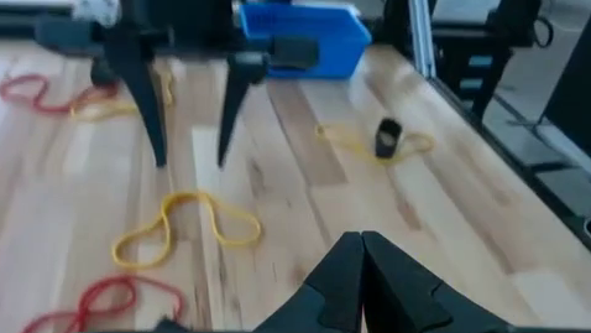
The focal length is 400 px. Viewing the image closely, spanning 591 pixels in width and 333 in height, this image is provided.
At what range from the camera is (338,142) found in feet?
1.34

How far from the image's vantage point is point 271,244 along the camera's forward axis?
0.30 metres

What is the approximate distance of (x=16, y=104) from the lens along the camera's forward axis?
409mm

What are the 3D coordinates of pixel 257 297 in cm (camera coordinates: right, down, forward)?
(-2.5, 8.7, 26.5)

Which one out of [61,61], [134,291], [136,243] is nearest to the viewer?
[134,291]

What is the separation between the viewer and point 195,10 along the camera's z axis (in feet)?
0.79

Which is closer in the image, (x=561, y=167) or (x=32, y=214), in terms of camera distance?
(x=32, y=214)

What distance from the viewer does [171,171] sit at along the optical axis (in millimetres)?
355

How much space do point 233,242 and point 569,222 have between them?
0.978 feet

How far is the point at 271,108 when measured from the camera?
1.479 ft

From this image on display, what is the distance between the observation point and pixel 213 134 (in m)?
0.40

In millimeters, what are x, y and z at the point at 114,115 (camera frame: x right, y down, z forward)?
(-177, -50, 411)

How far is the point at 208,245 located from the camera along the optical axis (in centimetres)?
29.5

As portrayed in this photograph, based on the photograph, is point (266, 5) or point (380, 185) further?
point (266, 5)

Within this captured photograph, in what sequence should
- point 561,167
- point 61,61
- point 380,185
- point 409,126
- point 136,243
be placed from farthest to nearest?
point 561,167 → point 61,61 → point 409,126 → point 380,185 → point 136,243

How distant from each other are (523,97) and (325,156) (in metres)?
2.47

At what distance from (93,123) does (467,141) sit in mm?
386

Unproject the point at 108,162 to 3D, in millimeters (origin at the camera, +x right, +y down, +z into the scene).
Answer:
(-160, -3, 356)

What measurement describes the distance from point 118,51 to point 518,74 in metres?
2.94

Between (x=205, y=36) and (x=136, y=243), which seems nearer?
(x=205, y=36)

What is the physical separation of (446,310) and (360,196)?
0.29m

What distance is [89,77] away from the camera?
43.7cm

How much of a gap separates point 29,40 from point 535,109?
8.187 feet
